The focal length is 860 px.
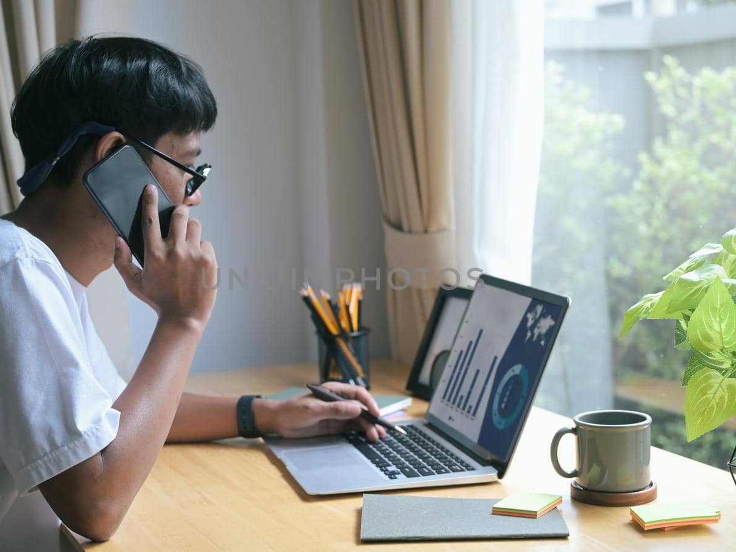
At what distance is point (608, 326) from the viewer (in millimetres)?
1644

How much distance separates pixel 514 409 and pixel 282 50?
3.95 feet

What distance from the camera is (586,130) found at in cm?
161

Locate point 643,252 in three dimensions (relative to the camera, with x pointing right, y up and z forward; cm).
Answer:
(49, 4, 157)

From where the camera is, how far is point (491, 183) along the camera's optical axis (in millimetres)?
1660

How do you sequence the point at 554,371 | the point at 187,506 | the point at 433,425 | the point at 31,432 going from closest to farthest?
the point at 31,432, the point at 187,506, the point at 433,425, the point at 554,371

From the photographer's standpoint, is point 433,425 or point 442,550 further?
point 433,425

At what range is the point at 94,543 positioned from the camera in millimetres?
988

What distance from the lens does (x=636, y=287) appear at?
1589mm

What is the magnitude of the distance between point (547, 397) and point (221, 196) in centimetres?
87

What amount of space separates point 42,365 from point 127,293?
3.18 ft

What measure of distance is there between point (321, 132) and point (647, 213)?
0.81 metres

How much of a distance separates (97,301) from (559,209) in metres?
0.95

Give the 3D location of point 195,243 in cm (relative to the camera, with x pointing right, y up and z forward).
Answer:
(-23, 4, 115)

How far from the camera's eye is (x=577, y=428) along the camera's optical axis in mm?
1081

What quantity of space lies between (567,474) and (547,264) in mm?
685

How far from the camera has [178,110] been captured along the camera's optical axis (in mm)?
1152

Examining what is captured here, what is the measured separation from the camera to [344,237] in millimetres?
2064

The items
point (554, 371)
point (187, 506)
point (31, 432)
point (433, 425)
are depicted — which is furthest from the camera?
point (554, 371)

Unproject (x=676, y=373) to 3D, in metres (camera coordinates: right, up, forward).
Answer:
(0.55, -0.17, 1.55)

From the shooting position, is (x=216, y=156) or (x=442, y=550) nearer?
(x=442, y=550)

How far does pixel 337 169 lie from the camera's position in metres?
2.05

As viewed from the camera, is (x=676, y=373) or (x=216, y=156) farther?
(x=216, y=156)
